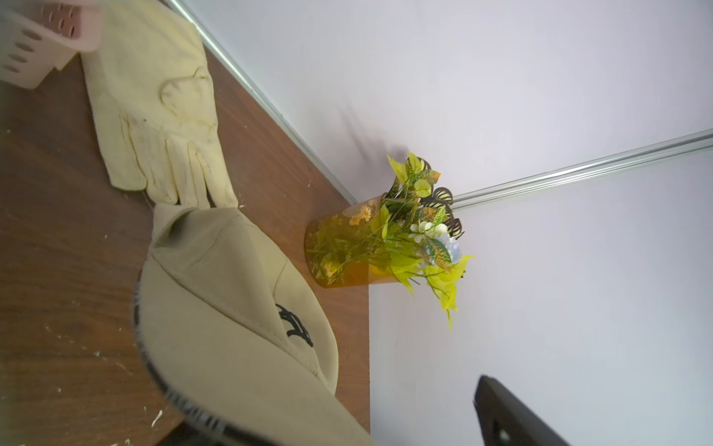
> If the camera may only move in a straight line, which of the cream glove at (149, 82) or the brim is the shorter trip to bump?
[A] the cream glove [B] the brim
[B] the brim
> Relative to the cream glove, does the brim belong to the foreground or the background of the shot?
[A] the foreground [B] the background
[A] the foreground
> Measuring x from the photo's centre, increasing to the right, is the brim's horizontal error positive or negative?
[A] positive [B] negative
[B] negative
